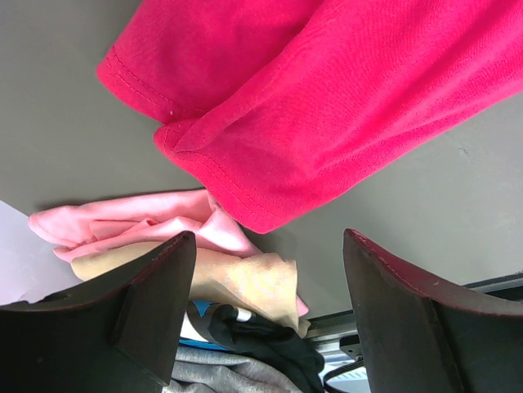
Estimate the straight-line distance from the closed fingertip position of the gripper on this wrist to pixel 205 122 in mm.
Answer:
69

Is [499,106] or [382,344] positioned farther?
[499,106]

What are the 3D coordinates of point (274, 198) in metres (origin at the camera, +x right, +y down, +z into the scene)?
(0.006, 0.000, 0.203)

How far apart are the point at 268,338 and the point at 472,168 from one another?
191 mm

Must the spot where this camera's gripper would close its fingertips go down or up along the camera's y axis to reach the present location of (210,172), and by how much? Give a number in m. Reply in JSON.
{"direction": "up", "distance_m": 0.034}

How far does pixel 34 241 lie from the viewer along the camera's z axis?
341mm

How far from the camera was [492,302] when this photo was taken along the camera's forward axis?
0.068m

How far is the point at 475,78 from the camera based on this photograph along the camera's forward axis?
138 mm

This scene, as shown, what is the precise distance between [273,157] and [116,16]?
109 millimetres

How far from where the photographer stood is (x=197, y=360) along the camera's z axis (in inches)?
9.65

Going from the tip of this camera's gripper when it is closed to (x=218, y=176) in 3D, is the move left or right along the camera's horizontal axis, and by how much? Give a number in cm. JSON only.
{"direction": "left", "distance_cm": 3.0}

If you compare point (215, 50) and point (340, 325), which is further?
point (340, 325)

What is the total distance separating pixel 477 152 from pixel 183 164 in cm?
17.2

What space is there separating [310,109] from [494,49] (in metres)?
0.079

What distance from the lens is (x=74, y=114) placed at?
0.209 metres

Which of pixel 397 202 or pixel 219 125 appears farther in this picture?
pixel 397 202

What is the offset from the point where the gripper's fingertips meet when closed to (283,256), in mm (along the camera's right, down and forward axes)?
(14, 33, 130)

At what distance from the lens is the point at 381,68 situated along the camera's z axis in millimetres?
142

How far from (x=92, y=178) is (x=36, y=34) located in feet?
0.347

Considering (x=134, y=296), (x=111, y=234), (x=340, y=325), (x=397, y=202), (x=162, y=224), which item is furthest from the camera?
(x=340, y=325)

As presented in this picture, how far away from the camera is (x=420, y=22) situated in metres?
0.128

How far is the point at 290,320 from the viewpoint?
28.1 centimetres

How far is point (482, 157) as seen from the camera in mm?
182

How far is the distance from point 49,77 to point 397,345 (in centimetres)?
22.9

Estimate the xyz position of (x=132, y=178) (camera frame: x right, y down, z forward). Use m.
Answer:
(-0.102, -0.014, 0.242)

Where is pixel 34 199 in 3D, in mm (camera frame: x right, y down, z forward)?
(-206, 2, 282)

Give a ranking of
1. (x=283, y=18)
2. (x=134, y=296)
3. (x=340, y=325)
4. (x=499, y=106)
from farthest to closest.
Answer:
1. (x=340, y=325)
2. (x=499, y=106)
3. (x=283, y=18)
4. (x=134, y=296)
